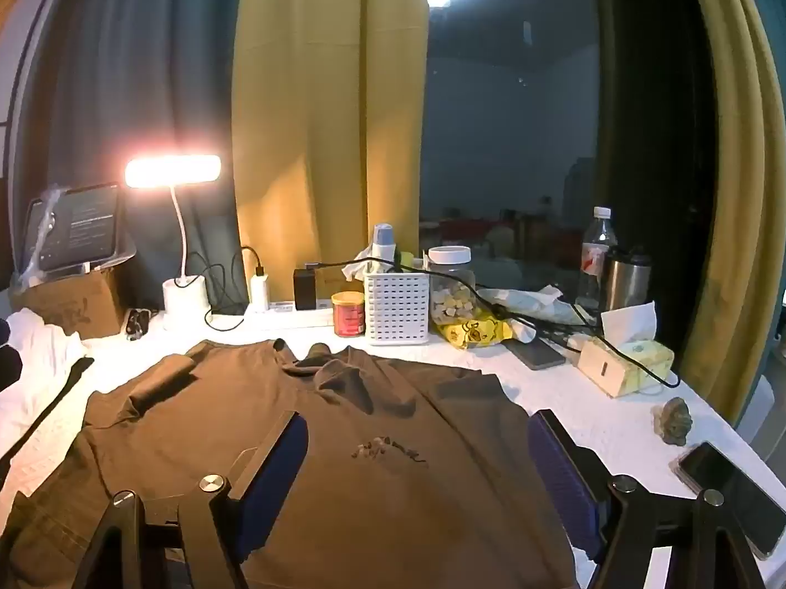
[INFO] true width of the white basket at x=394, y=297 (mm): 91
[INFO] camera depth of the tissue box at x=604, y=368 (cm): 39
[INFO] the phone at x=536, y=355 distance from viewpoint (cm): 48
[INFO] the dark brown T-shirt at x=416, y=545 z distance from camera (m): 0.21
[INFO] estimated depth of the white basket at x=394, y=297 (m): 0.49
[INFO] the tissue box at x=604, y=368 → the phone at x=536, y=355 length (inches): 4
